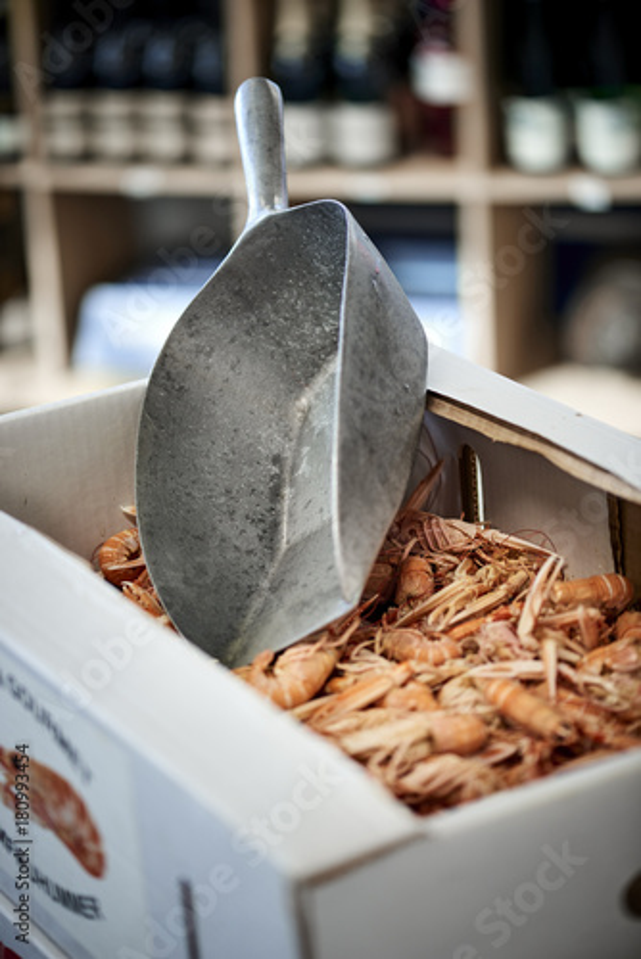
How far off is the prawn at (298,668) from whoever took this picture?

77.5 cm

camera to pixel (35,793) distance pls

73.5 cm

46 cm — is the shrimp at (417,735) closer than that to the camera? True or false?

False

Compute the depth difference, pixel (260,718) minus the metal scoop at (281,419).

-23.9 cm

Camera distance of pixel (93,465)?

93.5 cm

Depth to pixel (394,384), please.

79.8 cm

